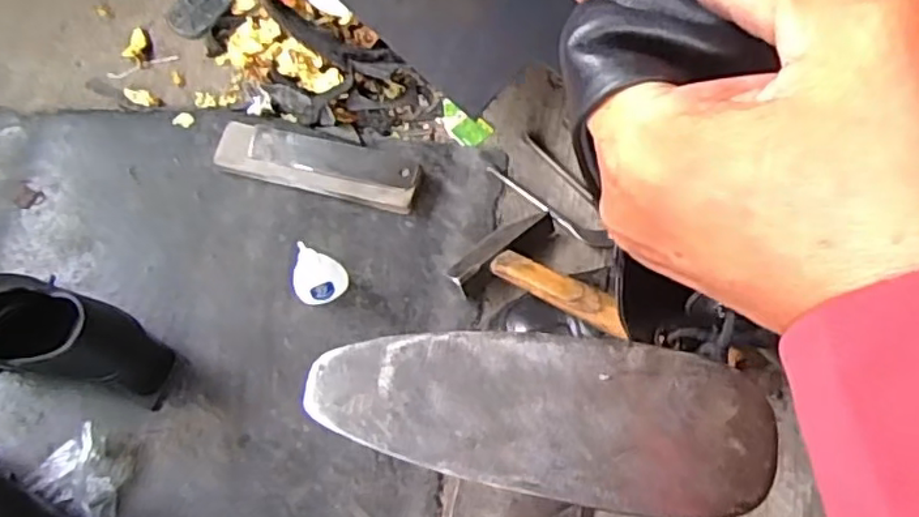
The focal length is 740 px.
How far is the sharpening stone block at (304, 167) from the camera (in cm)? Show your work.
Edge pixels: (219, 140), (416, 187)
Actual size ≈ 18.2 cm
Size in pixels = √((416 − 219)² + (187 − 140)²) = 203 px
Distance from the camera = focal length × actual size ÷ size in pixels = 740 × 18.2 ÷ 203 = 66.3 cm
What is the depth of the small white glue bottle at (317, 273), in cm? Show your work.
Edge pixels: (303, 242), (303, 303)
Actual size ≈ 4.9 cm
Size in pixels = 303 − 242 = 61 px
Distance from the camera = focal length × actual size ÷ size in pixels = 740 × 4.9 ÷ 61 = 59.4 cm
